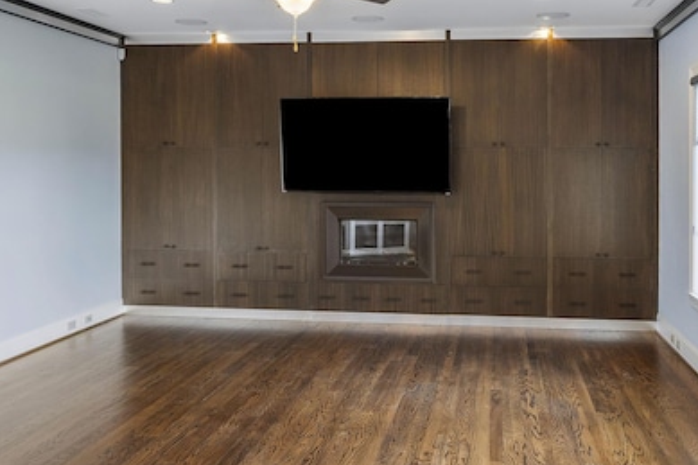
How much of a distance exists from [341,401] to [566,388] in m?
1.47

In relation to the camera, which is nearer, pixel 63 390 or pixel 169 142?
pixel 63 390

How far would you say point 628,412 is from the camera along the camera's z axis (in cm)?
437

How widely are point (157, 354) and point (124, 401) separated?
4.10ft

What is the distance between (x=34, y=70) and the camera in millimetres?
6073

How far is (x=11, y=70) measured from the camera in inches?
228

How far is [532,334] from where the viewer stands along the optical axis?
655 centimetres

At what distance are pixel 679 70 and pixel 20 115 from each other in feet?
16.6

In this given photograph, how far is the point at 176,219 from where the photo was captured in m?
7.43

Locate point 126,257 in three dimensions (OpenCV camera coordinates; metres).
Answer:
(-2.16, 0.24, 7.53)

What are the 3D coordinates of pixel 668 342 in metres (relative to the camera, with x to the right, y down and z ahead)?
(2.63, 0.90, 6.15)

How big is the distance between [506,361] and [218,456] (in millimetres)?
2605

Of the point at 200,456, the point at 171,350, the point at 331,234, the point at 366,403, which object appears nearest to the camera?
the point at 200,456

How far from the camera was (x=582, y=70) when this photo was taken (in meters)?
6.65

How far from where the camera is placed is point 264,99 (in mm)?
7201

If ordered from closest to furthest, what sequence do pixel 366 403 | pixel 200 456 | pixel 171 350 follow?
pixel 200 456 < pixel 366 403 < pixel 171 350

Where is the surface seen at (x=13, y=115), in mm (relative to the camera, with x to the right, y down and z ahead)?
(-2499, -872, 5800)

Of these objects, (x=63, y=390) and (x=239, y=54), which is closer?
(x=63, y=390)

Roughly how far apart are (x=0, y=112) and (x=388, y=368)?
11.1 ft

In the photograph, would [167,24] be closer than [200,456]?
No

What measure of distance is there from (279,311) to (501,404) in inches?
126

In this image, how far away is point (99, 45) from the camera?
704 centimetres

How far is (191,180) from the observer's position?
7.39m
